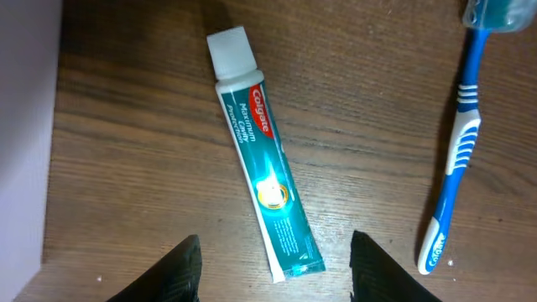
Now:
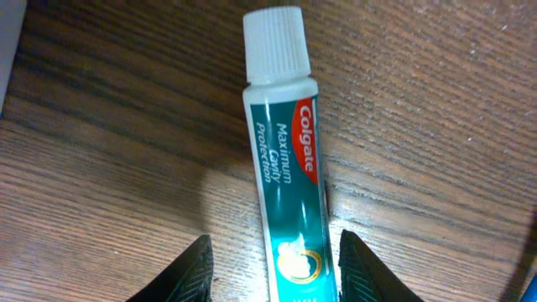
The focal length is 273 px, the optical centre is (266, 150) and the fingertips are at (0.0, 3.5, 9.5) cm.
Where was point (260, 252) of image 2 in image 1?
[247, 196]
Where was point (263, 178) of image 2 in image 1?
[237, 140]
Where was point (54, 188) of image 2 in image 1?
[95, 172]
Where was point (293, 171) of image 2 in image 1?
[255, 133]
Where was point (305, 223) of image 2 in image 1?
[271, 167]
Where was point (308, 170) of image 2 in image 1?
[265, 131]
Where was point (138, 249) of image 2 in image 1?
[160, 207]
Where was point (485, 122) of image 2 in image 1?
[389, 80]
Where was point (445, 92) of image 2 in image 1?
[357, 63]
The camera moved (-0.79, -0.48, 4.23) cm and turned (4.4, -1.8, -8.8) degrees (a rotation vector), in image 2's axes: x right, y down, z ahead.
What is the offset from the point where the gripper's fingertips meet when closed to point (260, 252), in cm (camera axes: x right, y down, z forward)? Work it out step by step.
Same point in image 1: (247, 196)
Lens distortion: small
Corrected for the turn = (247, 196) rotated by (-4.4, 1.8, 8.8) degrees = (247, 215)
Shift in y = 215 - 252 = -37 px
Pixels from centre = 215 - 150 = 65 px
Depth = (focal length * move down - pixels from centre * move ahead) / shift = (273 * (-0.48) - 65 * 4.23) / (-37) = (-131.04 - 274.95) / (-37) = -405.99 / (-37) = 11.0 cm
Right of the camera = (x - centre x) * depth / focal length = (260 - 266) * 11.0 / 273 = -0.2 cm
Down from the camera = (y - centre y) * depth / focal length = (252 - 150) * 11.0 / 273 = 4.1 cm
Offset = (right, down, depth) - fingertips = (-0.2, 4.1, 11.0) - (0.0, 3.5, 9.5) = (-0.2, 0.6, 1.5) cm
Is that point where the fingertips would close? maybe
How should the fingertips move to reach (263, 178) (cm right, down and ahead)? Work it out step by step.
Same point in image 1: (237, 140)
Lens distortion: small
Corrected for the turn = (237, 140) rotated by (-4.4, 1.8, 8.8) degrees = (246, 157)
Shift in y = 157 - 178 = -21 px
Pixels from centre = 157 - 150 = 7 px
Depth = (focal length * move down - pixels from centre * move ahead) / shift = (273 * (-0.48) - 7 * 4.23) / (-21) = (-131.04 - 29.61) / (-21) = -160.65 / (-21) = 7.7 cm
Right of the camera = (x - centre x) * depth / focal length = (263 - 266) * 7.7 / 273 = -0.1 cm
Down from the camera = (y - centre y) * depth / focal length = (178 - 150) * 7.7 / 273 = 0.8 cm
Offset = (right, down, depth) - fingertips = (-0.1, 0.8, 7.7) - (0.0, 3.5, 9.5) = (-0.1, -2.7, -1.8) cm
Is that point where the fingertips would close? no
